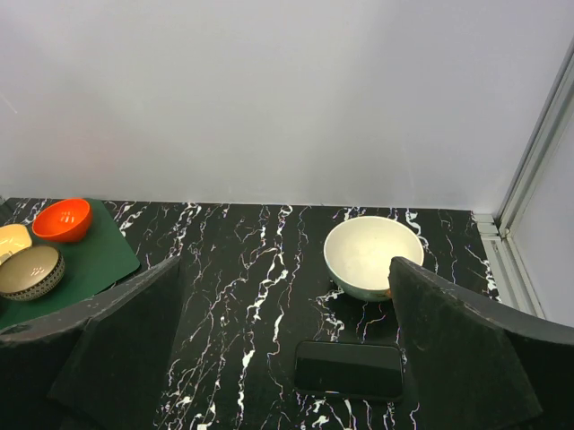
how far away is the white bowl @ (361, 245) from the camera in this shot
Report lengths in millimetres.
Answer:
I'd say 610 mm.
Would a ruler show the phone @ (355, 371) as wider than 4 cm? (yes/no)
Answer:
yes
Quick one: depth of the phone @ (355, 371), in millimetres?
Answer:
Its depth is about 490 mm.
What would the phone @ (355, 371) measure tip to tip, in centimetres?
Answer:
About 14.8 cm, I think.
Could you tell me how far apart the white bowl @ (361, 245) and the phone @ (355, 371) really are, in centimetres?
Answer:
About 20.8 cm apart.
